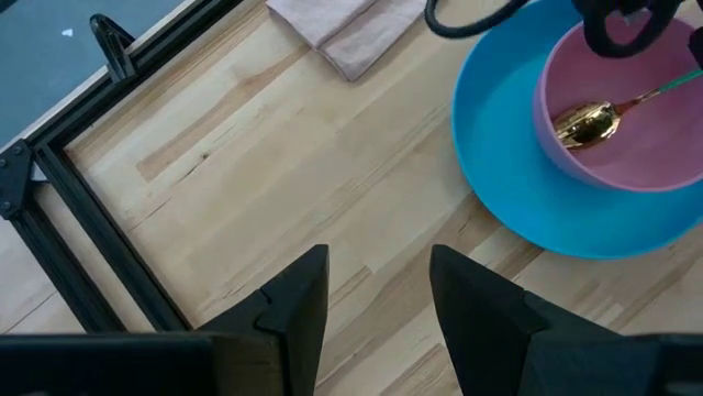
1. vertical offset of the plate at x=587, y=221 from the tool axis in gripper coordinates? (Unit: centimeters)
7.9 cm down
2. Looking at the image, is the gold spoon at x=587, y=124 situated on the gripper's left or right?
right
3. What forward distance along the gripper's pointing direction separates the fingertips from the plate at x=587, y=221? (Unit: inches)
8.6 in
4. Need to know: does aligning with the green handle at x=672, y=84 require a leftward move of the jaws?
no
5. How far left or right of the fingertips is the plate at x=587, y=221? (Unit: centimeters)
21.3 cm right
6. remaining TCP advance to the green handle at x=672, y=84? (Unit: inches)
8.7 in
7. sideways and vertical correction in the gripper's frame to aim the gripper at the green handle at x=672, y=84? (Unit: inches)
10.3 in right and 1.8 in up
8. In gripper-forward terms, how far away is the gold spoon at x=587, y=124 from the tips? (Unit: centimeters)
22.8 cm
